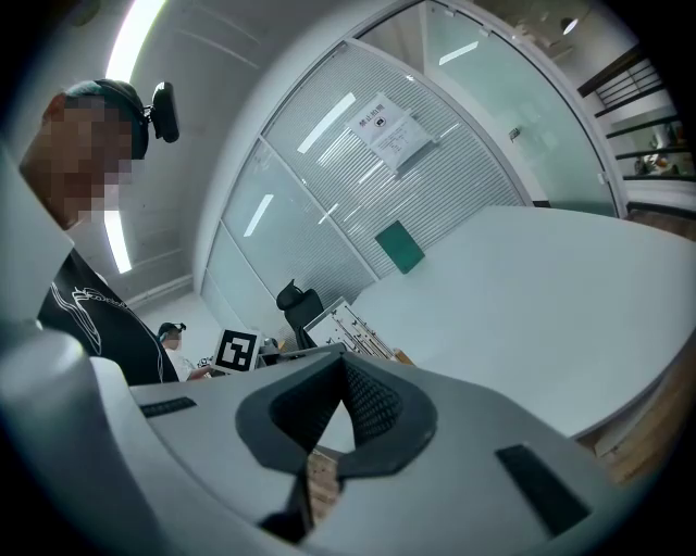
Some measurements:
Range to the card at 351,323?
0.29 meters
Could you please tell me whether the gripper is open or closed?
Partly open, with nothing held
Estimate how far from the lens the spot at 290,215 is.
1.32 meters
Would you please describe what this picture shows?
A fisheye view from a gripper shows a white table in an office with glass partitions, a green rectangular item, a black-and-white marker and people wearing caps.
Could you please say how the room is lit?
Brightly, by ceiling strip lights
